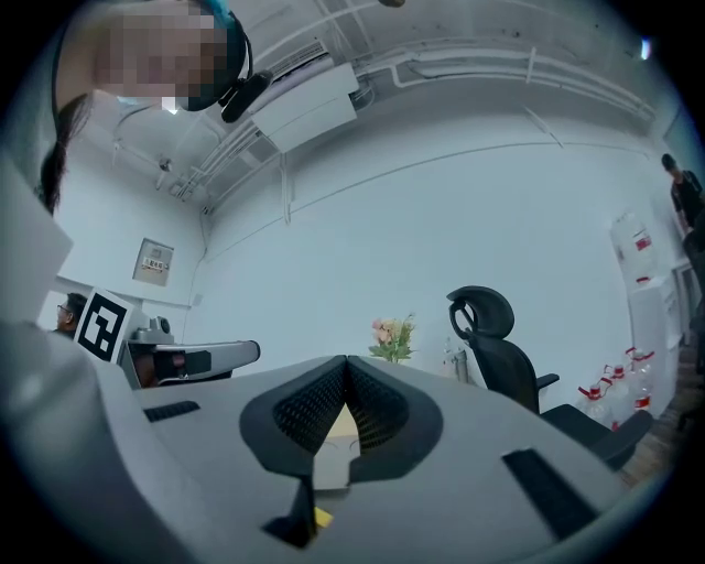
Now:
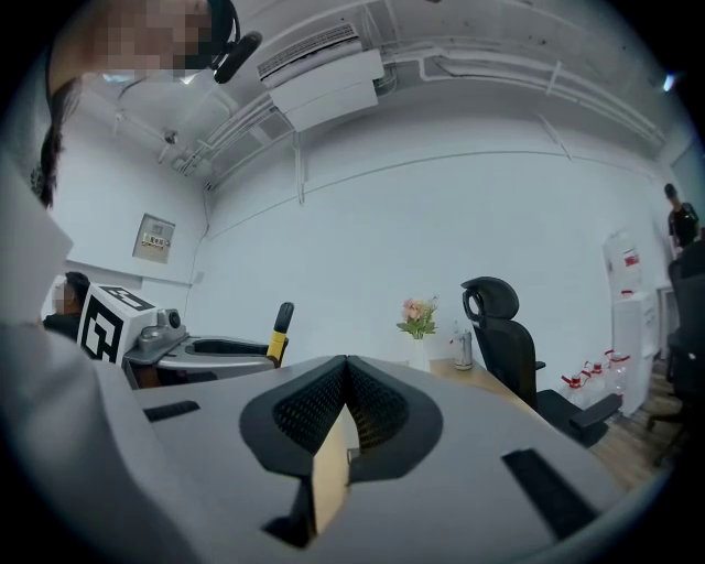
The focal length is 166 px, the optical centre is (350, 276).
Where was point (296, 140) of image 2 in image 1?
[283, 161]
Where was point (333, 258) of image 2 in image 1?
[317, 276]
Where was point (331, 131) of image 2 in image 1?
[316, 149]
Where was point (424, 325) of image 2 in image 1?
[396, 349]
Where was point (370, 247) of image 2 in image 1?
[354, 262]
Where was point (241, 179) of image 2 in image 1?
[235, 202]
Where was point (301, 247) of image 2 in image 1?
[287, 266]
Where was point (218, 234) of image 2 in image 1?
[215, 256]
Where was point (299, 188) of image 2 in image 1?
[285, 208]
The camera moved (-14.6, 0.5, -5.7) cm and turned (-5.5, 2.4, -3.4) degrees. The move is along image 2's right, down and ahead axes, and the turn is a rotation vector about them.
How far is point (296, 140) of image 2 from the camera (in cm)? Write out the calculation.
Same point in image 1: (283, 161)
Lens distortion: too large to triangulate
Depth ≈ 147.5 cm
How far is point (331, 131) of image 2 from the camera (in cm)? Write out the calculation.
Same point in image 1: (316, 149)
Lens distortion: too large to triangulate
Depth ≈ 149.0 cm
